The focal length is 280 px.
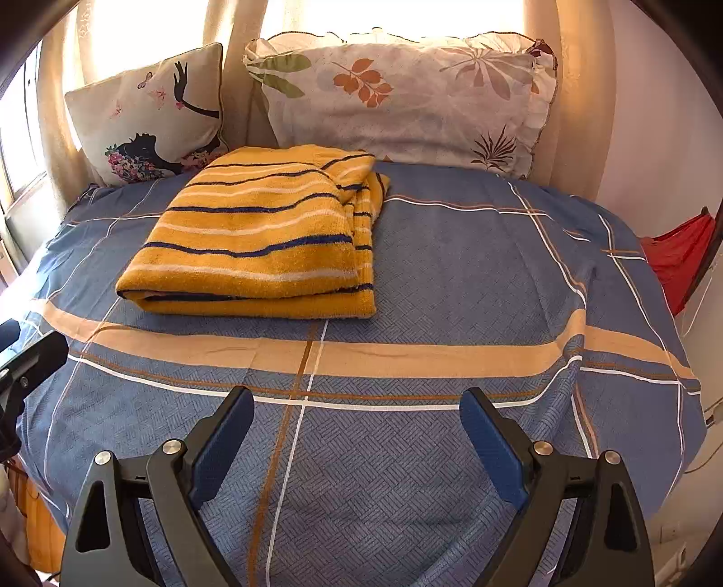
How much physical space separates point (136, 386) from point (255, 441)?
0.107 metres

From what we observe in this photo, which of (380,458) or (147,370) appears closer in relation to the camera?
(380,458)

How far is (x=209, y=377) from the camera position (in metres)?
0.162

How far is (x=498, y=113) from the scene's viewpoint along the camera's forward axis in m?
0.309

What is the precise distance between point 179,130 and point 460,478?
565 mm

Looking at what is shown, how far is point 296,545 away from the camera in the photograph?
3.90 inches

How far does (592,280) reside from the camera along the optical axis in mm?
222

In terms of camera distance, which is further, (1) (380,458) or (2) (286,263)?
(2) (286,263)

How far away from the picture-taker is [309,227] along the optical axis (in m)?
0.170

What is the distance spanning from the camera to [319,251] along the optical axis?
0.550 ft

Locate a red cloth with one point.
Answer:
[678,257]

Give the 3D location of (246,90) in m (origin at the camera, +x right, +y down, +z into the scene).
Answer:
(-0.196, -0.390, 0.349)

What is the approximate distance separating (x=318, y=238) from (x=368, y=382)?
0.307 feet

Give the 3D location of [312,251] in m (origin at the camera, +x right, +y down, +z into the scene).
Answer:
(-0.027, -0.036, 0.168)

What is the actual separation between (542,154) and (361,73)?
0.350 m

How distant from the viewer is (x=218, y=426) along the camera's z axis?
0.079 meters

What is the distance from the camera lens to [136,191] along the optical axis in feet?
1.244

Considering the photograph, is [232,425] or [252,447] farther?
[252,447]
